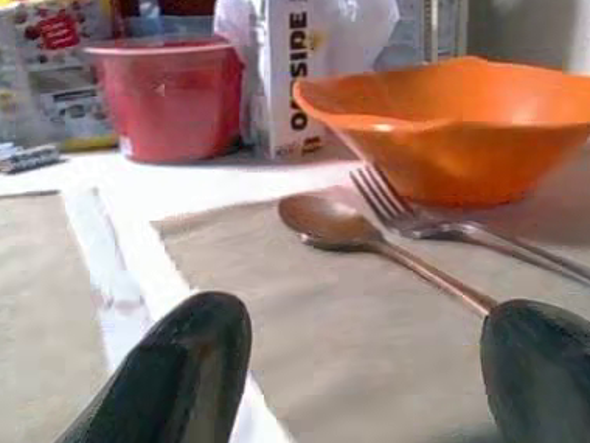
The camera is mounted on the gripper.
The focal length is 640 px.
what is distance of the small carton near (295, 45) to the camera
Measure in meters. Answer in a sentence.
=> Seen from the camera, the small carton near (295, 45) lies at a depth of 0.424 meters.
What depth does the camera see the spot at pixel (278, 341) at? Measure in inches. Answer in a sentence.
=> The spot at pixel (278, 341) is at a depth of 8.7 inches.
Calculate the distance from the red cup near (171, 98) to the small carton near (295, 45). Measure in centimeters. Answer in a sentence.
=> From the red cup near (171, 98) to the small carton near (295, 45) it is 9.0 centimeters.
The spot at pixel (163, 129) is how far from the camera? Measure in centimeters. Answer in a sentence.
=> From where the picture was taken, the spot at pixel (163, 129) is about 44.5 centimeters away.
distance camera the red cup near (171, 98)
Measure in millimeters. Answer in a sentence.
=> The camera is separated from the red cup near (171, 98) by 436 millimeters.
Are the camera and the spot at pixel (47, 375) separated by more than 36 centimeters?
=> no
